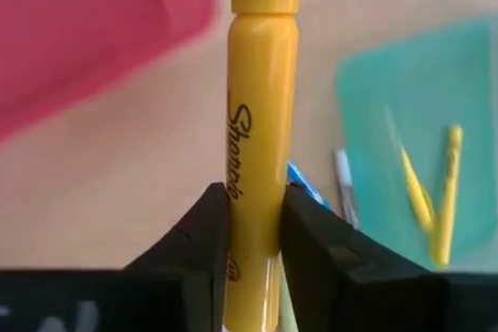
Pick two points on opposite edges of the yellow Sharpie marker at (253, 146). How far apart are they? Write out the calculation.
Actual size ≈ 1.5 cm
Edges: (228, 146), (288, 148)
Size in the image = √((288 - 228)² + (148 - 146)²) = 60 px
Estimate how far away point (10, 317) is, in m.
0.035
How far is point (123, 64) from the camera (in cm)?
21.9
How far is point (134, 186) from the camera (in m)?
0.231
